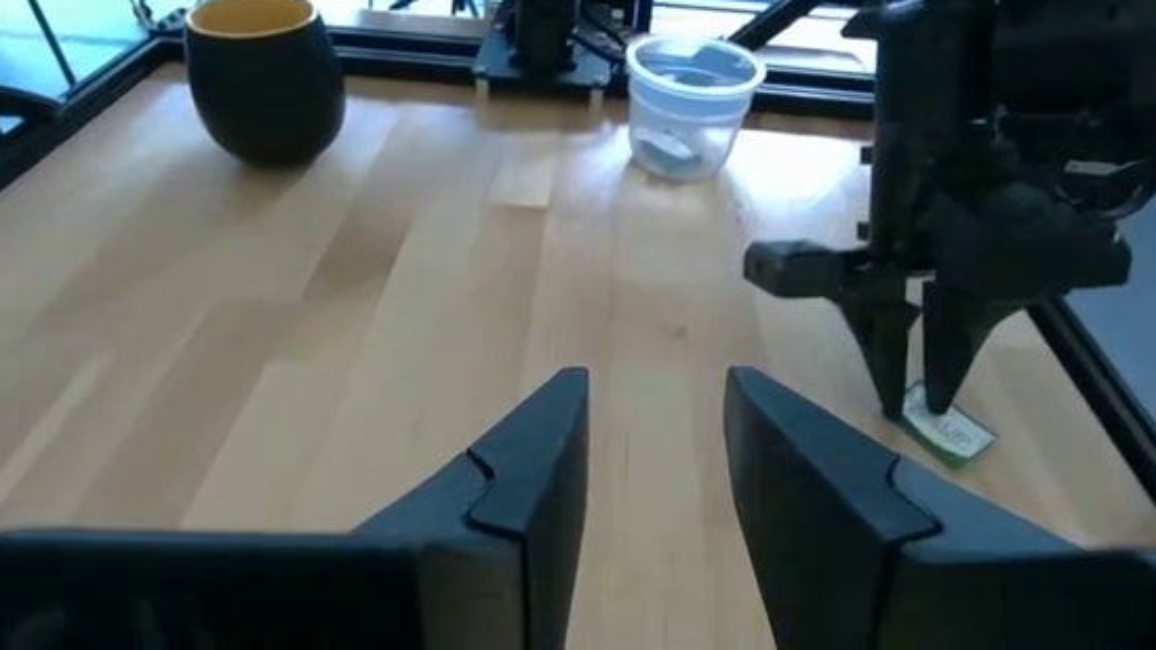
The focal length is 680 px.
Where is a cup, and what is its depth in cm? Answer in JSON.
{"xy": [264, 72], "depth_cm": 45.8}
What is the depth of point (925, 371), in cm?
37.1
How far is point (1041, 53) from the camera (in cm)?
26.8
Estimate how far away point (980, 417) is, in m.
0.379
